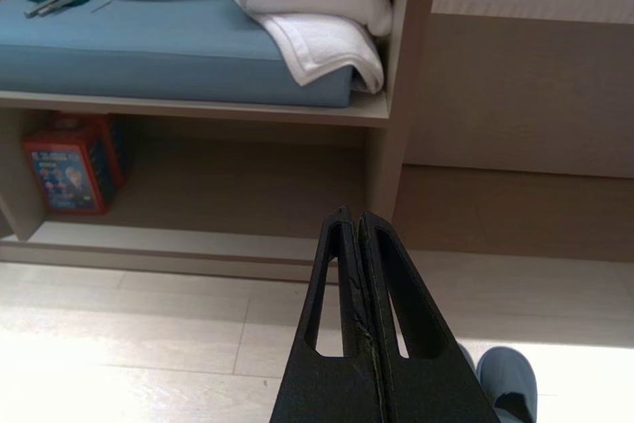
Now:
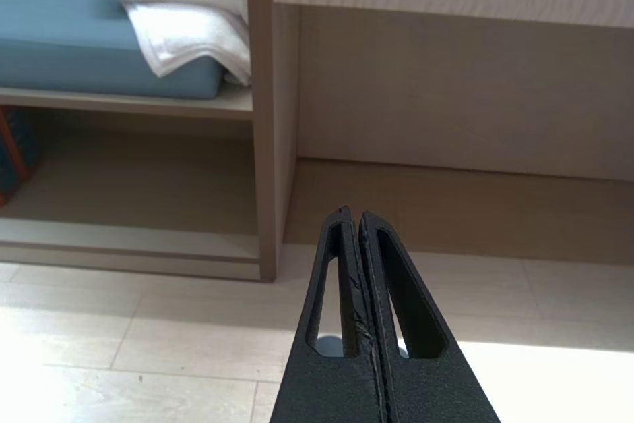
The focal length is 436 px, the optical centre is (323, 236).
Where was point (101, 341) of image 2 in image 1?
[219, 347]
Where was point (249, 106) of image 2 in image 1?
[385, 114]
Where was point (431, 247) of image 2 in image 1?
[524, 251]
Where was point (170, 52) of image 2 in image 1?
[315, 62]
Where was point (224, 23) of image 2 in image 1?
[357, 32]
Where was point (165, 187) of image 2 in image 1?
[257, 193]
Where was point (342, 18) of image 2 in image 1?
[432, 26]
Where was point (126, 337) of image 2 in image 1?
[242, 342]
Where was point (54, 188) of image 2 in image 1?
[150, 195]
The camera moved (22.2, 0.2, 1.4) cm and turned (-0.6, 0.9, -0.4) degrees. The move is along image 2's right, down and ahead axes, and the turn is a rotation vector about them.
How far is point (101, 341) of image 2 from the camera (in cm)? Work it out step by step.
In image 1: (219, 347)
Lens distortion: small
Corrected for the turn = (219, 347) rotated by (0.6, -0.9, 0.4) degrees = (211, 342)
Parallax in x = 211 − 101 = 110 px
Pixels from centre = 211 − 323 = -112 px
Depth = (focal length × move right − pixels from centre × move ahead) ÷ parallax = (436 × 22.2 − (-112) × 1.4) ÷ 110 = (9679.2 − (-156.8)) ÷ 110 = 9836 ÷ 110 = 89.4 cm
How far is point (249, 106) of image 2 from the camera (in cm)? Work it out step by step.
In image 1: (385, 114)
Lens distortion: small
Corrected for the turn = (385, 114) rotated by (0.6, -0.9, 0.4) degrees = (379, 110)
Parallax in x = 379 − 249 = 130 px
Pixels from centre = 379 − 323 = 56 px
Depth = (focal length × move right − pixels from centre × move ahead) ÷ parallax = (436 × 22.2 − 56 × 1.4) ÷ 130 = (9679.2 − 78.4) ÷ 130 = 9600.8 ÷ 130 = 73.9 cm
